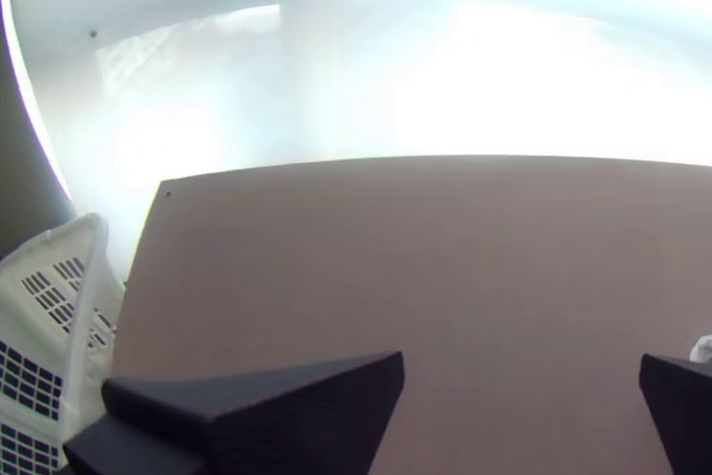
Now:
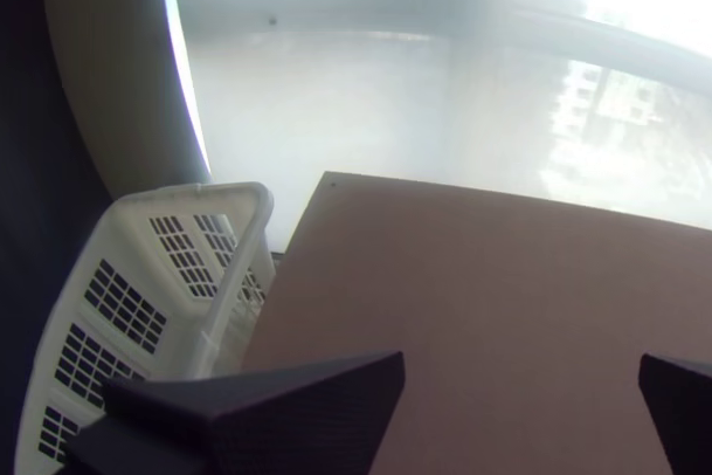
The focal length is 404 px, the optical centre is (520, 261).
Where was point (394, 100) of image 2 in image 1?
[230, 83]
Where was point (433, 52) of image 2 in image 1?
[261, 20]
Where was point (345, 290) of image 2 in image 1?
[188, 314]
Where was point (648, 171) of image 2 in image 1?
[524, 107]
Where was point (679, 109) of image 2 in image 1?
[550, 31]
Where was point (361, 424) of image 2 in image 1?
on the gripper
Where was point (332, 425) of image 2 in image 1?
on the gripper
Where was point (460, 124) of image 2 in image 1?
[303, 94]
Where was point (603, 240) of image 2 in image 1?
[474, 191]
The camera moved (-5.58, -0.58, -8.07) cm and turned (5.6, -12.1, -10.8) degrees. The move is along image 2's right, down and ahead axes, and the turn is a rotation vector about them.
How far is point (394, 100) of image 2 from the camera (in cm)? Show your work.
Same point in image 1: (230, 83)
Lens distortion: too large to triangulate
Depth by eye ≈ 59.5 cm
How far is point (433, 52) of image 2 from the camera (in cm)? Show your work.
Same point in image 1: (261, 20)
Lens distortion: too large to triangulate
Depth by eye ≈ 54.0 cm
